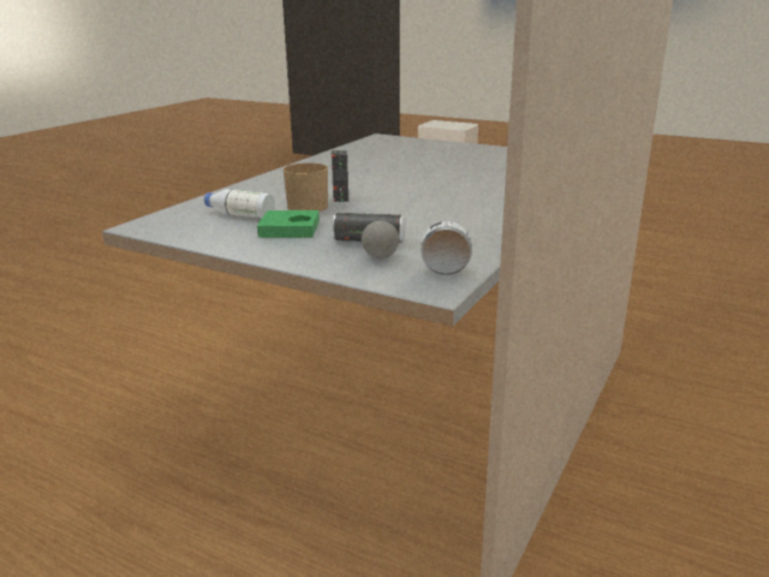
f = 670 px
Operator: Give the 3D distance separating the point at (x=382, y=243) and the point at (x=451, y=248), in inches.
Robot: 4.9
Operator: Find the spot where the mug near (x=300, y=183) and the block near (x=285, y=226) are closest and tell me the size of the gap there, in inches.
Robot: 2.1
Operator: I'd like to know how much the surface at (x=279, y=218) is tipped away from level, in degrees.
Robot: 0
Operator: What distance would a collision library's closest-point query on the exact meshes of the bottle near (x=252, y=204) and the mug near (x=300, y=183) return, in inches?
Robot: 1.4
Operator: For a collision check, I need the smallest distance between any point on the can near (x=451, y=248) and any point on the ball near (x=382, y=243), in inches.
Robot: 2.1
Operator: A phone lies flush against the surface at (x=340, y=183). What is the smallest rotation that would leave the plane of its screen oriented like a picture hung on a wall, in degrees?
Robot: 0
